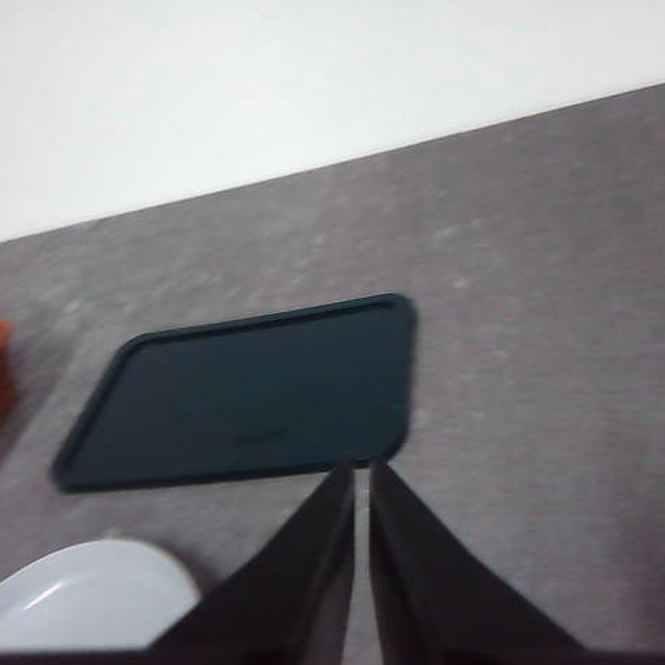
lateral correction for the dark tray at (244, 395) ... left
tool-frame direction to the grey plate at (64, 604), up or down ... down
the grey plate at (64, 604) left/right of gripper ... left
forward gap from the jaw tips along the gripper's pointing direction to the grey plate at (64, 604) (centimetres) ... 17.7
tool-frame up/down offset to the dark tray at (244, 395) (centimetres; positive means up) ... -13.7
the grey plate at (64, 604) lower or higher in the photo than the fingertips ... lower
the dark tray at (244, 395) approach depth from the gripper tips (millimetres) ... 304
